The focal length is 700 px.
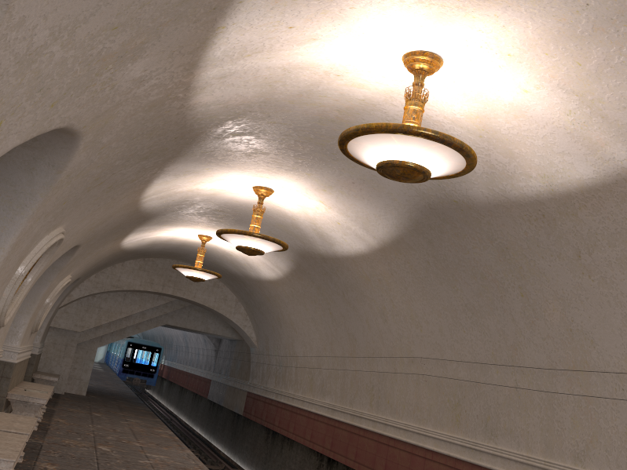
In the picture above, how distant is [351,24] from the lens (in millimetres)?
4667

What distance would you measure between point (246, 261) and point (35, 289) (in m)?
4.99

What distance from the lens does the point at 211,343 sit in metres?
25.4

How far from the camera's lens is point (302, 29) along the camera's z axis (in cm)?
464

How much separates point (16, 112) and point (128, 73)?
38.5 inches

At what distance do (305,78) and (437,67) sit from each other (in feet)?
3.66

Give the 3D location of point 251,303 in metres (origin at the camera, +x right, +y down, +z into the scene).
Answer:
(-1.61, 1.77, 18.05)

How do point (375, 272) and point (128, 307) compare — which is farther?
point (128, 307)

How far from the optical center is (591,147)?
528cm

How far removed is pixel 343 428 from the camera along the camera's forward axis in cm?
1239

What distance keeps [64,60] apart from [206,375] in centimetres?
2390

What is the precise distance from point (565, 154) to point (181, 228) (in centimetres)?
923

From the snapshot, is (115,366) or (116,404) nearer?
(116,404)

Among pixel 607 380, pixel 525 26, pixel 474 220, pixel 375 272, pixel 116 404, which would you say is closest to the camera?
pixel 525 26

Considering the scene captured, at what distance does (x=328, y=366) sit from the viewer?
537 inches

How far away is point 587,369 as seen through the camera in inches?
260

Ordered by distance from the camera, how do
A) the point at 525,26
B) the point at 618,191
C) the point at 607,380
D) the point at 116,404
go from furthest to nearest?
1. the point at 116,404
2. the point at 607,380
3. the point at 618,191
4. the point at 525,26

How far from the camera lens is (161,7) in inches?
137

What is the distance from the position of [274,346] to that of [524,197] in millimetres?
11776

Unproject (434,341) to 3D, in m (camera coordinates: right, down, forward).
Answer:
(1.65, 1.45, 9.41)

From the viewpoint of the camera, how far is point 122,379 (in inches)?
1527

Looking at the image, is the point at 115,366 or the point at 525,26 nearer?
the point at 525,26

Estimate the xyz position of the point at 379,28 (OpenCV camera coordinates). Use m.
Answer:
(0.45, -1.41, 4.74)
